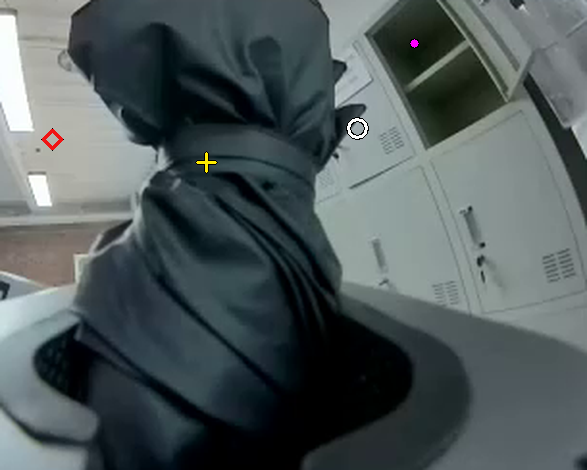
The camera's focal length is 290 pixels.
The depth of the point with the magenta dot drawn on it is 912 mm.
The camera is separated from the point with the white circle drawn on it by 919 mm.
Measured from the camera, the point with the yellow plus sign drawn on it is 85 mm away.
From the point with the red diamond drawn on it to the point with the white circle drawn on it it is 2934 mm.
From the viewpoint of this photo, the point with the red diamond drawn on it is 2185 mm away.
